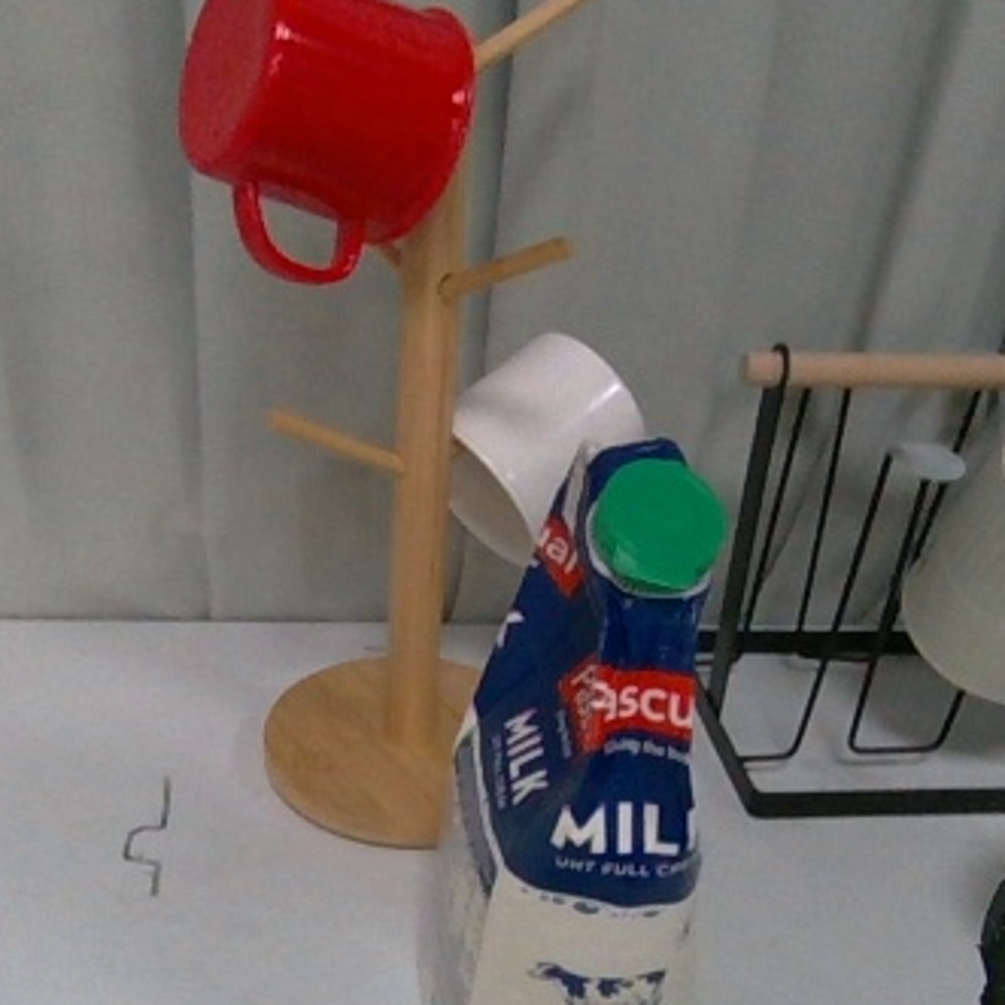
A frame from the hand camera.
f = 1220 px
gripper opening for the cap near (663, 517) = 3.2 centimeters
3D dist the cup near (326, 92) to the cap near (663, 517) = 16.2 centimeters
